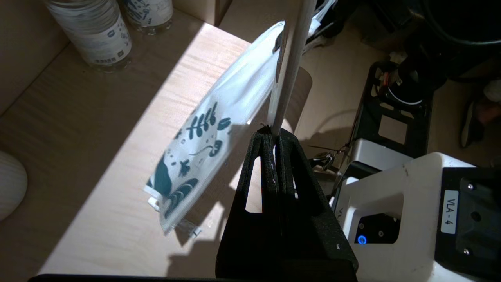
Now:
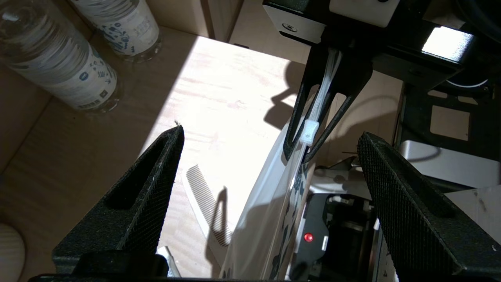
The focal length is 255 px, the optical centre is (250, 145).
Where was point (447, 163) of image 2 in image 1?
[387, 158]
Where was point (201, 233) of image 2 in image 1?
hidden
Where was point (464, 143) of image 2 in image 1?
[401, 145]
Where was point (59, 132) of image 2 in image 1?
[67, 82]
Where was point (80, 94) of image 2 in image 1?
[102, 49]
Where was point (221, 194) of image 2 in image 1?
hidden
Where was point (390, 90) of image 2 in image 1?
[350, 108]
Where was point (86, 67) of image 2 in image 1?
[114, 26]
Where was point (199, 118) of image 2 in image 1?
[200, 90]
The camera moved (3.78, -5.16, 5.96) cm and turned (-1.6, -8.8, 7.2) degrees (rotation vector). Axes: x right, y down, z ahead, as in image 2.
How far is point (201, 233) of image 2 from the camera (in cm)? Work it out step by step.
In image 1: hidden, so can't triangulate
Estimated depth ≈ 28.0 cm
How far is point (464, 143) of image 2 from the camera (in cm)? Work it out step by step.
In image 1: (401, 145)
Lens distortion: small
Corrected for the turn = (401, 145) rotated by (1.6, 8.8, -7.2) degrees = (458, 114)
Disparity in y = 114 − 143 = -29 px
Pixels from centre = 114 − 145 = -31 px
Depth = (focal length × move down − pixels from centre × move ahead) / disparity = (255 × (-5.16) − (-31) × 5.96) / (-29) = (-1315.8 − (-184.76)) / (-29) = -1131.04 / (-29) = 39.0 cm
